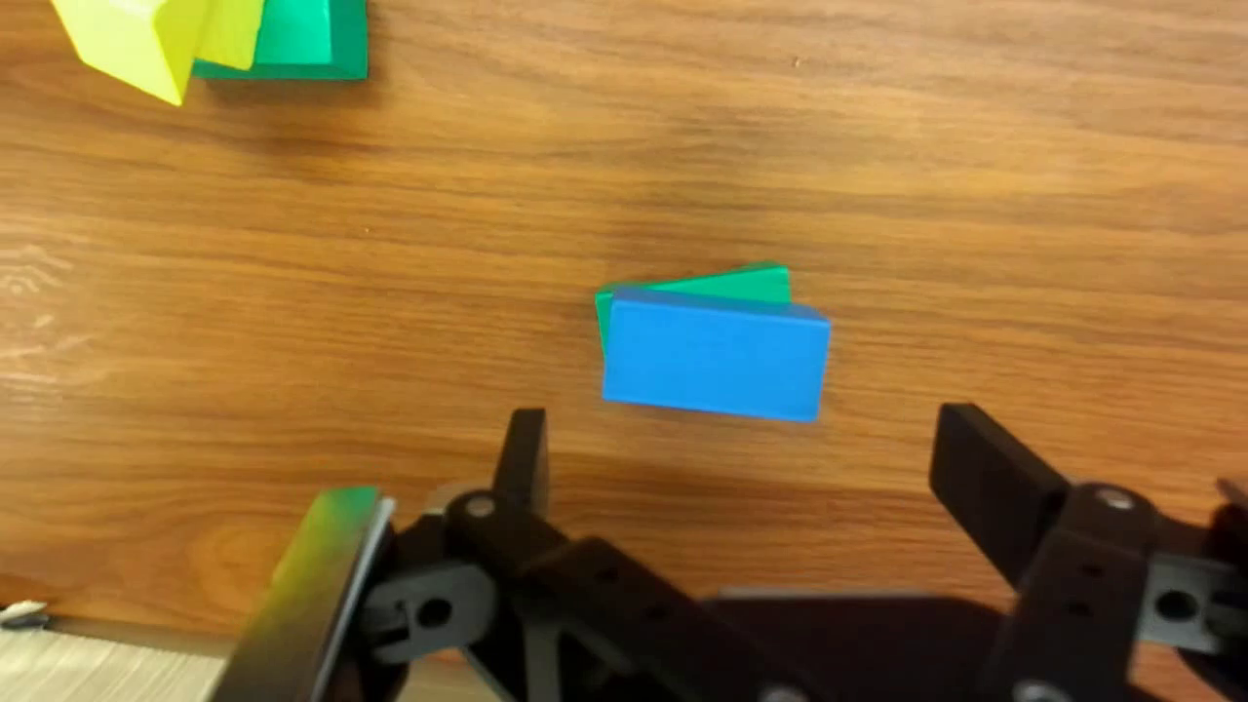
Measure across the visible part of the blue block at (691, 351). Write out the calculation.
True span ≈ 6.2 cm
Endpoints: (608, 343), (824, 365)
Apparent span = sqrt((824 - 608)^2 + (365 - 343)^2) = 217 px
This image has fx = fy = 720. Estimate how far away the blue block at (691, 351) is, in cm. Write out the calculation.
Depth = focal length * true span / apparent span = 720 * 6.2 / 217 = 20.6 cm
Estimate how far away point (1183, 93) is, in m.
0.226
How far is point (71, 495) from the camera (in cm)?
28.4
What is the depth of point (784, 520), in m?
0.265
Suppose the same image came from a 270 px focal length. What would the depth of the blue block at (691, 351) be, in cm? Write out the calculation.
Depth = focal length * true span / apparent span = 270 * 6.2 / 217 = 7.7 cm
